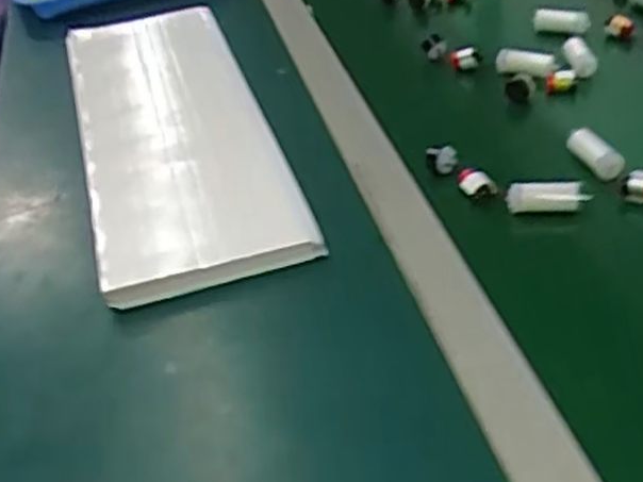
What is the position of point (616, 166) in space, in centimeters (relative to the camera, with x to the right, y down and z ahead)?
(22.3, -5.6, 63.1)

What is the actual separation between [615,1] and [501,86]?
25.7cm

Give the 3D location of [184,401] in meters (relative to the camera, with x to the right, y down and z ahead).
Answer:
(-0.082, 0.097, 0.519)

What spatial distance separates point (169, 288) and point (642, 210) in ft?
1.129

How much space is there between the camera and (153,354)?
0.539 m

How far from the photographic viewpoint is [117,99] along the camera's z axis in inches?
31.99

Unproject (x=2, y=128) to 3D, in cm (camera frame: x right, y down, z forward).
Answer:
(-31.2, -11.1, 86.3)

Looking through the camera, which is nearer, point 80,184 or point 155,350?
point 155,350

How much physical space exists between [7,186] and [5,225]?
83 millimetres

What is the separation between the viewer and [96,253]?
0.610 metres

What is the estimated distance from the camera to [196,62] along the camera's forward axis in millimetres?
811

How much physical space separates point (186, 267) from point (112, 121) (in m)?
0.265

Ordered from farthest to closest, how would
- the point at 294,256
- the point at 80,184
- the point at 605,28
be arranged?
1. the point at 605,28
2. the point at 80,184
3. the point at 294,256

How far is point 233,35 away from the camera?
91.7 centimetres

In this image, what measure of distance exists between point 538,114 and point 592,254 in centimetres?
20.5

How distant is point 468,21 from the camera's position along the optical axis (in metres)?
1.009

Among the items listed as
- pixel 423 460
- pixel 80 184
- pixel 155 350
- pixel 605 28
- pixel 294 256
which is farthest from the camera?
pixel 605 28

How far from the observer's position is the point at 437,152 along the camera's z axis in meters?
0.670

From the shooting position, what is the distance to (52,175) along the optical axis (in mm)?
778

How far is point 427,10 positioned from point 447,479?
2.133 ft

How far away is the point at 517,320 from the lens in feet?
2.140

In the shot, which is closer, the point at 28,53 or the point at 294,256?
the point at 294,256

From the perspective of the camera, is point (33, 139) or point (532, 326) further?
point (33, 139)
